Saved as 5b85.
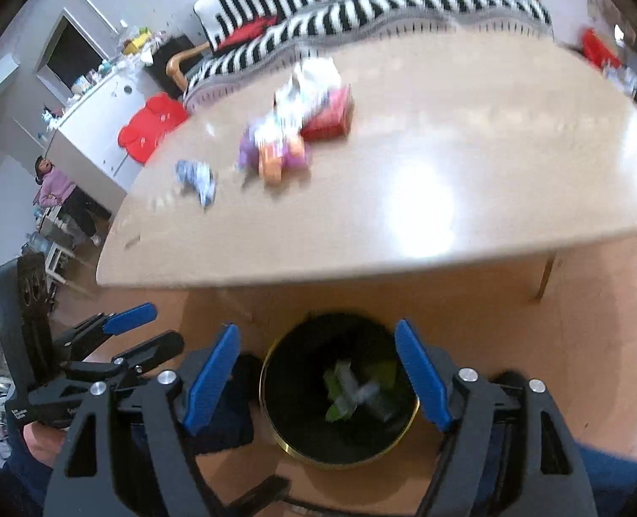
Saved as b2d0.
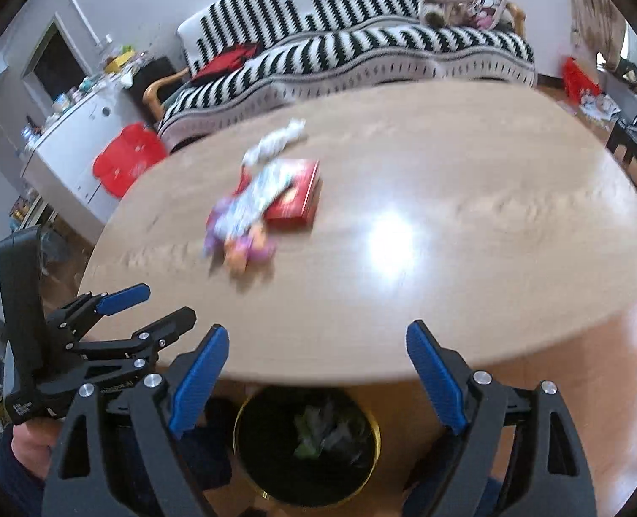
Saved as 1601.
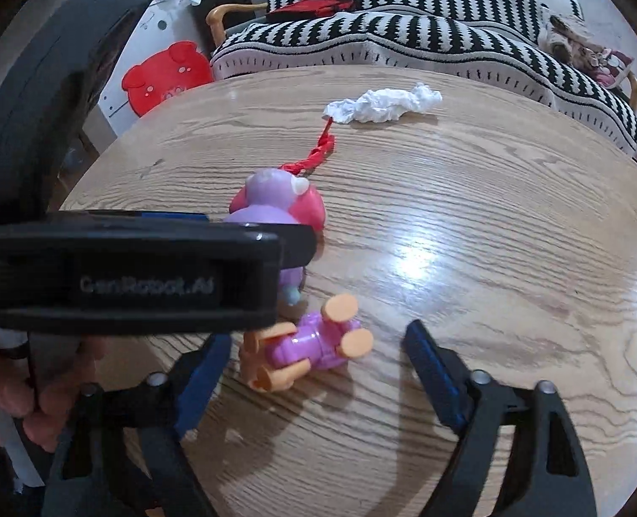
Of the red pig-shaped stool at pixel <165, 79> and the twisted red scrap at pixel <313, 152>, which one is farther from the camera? the red pig-shaped stool
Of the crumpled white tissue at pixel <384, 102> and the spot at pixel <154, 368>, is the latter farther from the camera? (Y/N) N
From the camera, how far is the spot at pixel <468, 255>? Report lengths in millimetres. around 137 mm
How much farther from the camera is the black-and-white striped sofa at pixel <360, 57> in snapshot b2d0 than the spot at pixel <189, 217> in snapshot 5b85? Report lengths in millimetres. 345 mm
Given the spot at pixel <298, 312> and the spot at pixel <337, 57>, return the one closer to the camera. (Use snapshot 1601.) the spot at pixel <298, 312>
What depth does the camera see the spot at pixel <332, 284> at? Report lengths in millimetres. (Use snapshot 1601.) around 143 mm
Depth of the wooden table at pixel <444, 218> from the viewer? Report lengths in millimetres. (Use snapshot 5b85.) around 178 mm
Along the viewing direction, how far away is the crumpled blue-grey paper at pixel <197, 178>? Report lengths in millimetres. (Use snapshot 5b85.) around 326 mm
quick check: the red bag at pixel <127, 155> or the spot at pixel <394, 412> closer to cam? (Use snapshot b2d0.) the spot at pixel <394, 412>
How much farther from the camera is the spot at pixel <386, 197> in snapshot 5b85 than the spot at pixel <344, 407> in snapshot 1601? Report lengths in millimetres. 101 mm
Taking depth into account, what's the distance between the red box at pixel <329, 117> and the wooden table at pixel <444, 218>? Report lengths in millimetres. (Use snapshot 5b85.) around 170 mm
